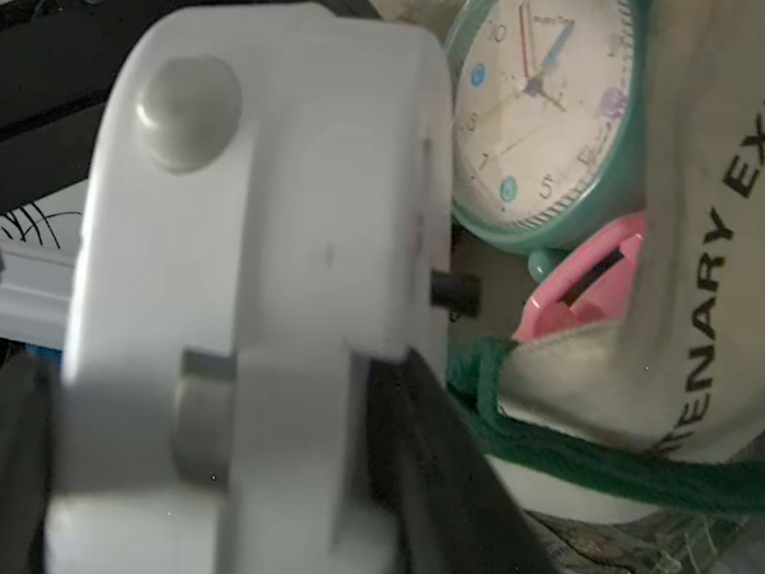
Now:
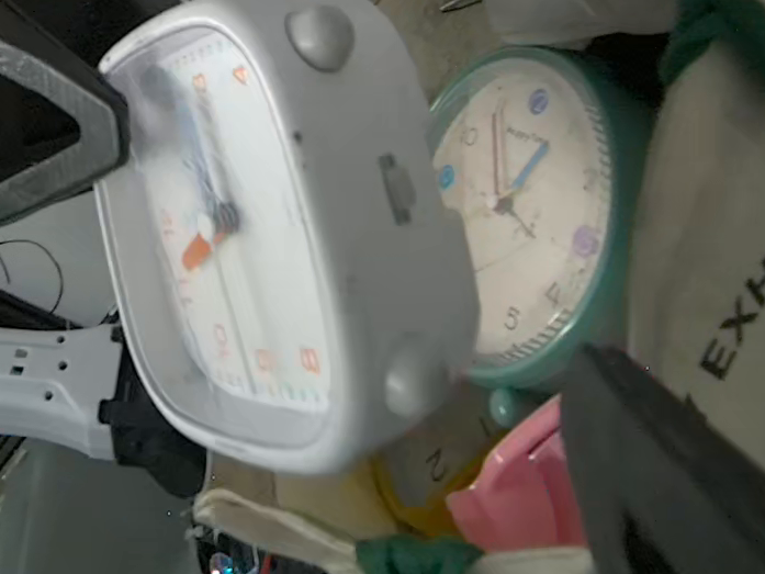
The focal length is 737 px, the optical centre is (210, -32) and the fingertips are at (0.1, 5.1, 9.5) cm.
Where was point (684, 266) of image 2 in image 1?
[699, 79]
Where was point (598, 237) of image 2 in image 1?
[623, 94]
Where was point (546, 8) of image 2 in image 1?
out of view
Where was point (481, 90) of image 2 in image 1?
out of view
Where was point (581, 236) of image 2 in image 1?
[607, 98]
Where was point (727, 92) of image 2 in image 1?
out of view
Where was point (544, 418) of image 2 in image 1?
[577, 259]
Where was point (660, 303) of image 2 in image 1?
[677, 114]
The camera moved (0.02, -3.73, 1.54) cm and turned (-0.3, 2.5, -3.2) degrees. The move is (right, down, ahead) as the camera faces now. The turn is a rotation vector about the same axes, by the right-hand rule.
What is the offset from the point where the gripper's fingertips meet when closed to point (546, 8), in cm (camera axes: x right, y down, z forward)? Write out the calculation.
In image 1: out of view, so can't triangulate
Depth ≈ 28.4 cm
Right of the camera = (x - centre x) · depth / focal length = (546 - 210) · 28.4 / 737 = 12.9 cm
Down from the camera = (y - centre y) · depth / focal length = (8 - (-32)) · 28.4 / 737 = 1.5 cm
Offset = (right, down, depth) - fingertips = (12.9, 1.5, 28.4) - (0.1, 5.1, 9.5) = (12.8, -3.6, 18.9) cm
Between the fingers? no
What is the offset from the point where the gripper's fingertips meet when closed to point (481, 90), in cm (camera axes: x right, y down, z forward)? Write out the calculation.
In image 1: out of view, so can't triangulate
Depth ≈ 33.2 cm
Right of the camera ≈ 12.2 cm
Down from the camera ≈ 5.1 cm
Offset = (right, down, depth) - fingertips = (12.2, 5.1, 33.2) - (0.1, 5.1, 9.5) = (12.1, 0.0, 23.7) cm
Between the fingers? no
